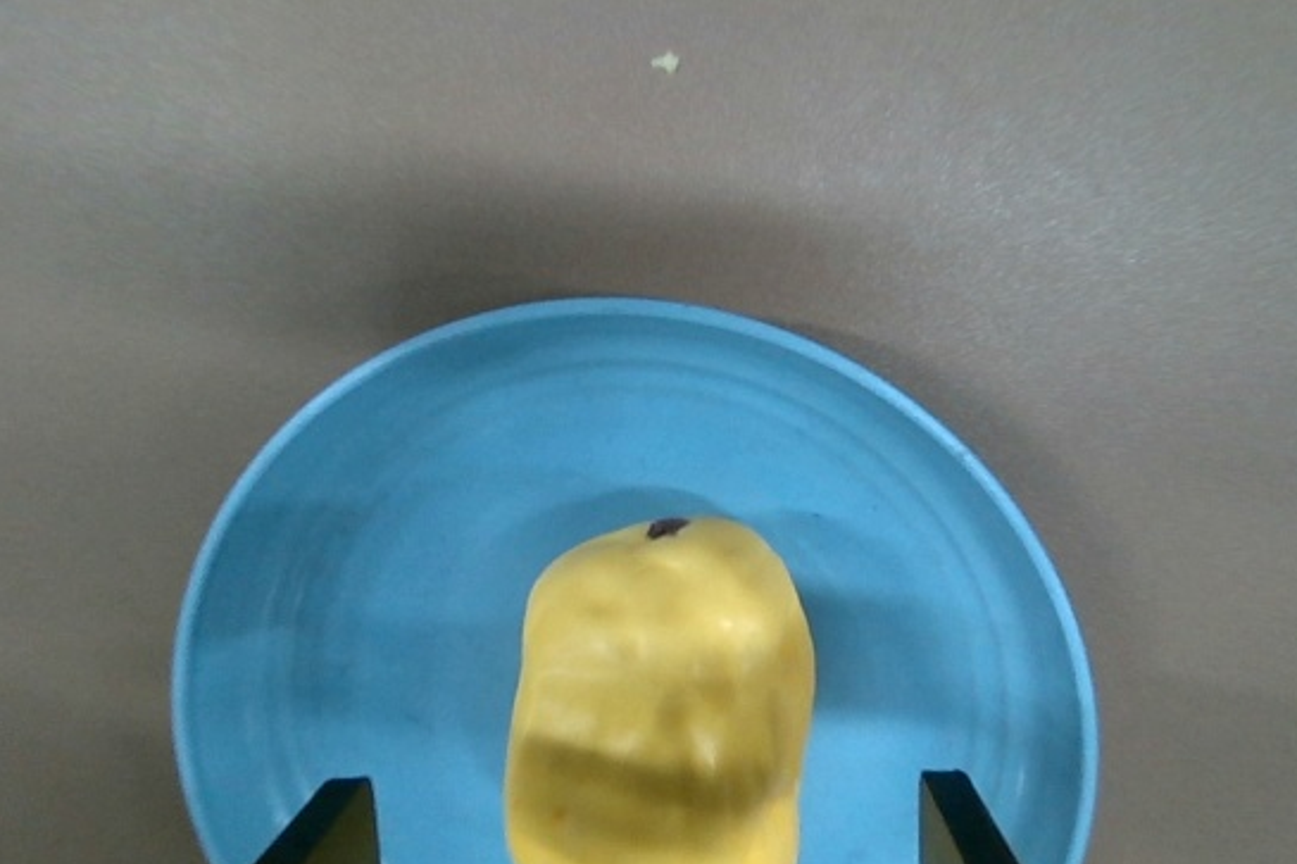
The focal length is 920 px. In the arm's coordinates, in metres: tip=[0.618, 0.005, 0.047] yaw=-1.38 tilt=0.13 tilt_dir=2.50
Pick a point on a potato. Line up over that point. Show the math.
Potato: pixel (655, 741)
Where the gripper would land: (649, 793)
Gap right in the picture ≈ 0.002 m
Gap up in the picture ≈ 0.011 m
Picture right, in the arm's axes = (cos(yaw), sin(yaw)) = (cos(-1.38), sin(-1.38)) = (0.190, -0.982)
Picture up, in the arm's axes = (-sin(yaw), cos(yaw)) = (0.982, 0.190)
Move = gap right × picture right + gap up × picture up = 0.002 × (0.190, -0.982) + 0.011 × (0.982, 0.190) = (0.011, 0.000) m
New position = tip + move = (0.618, 0.005) + (0.011, 0.000) = (0.629, 0.005) m
Distance to move = √(0.011² + 0.000²) = 0.011 m
Lined up to begin with (within 0.02 m)? 0.011 < 0.02, so yes
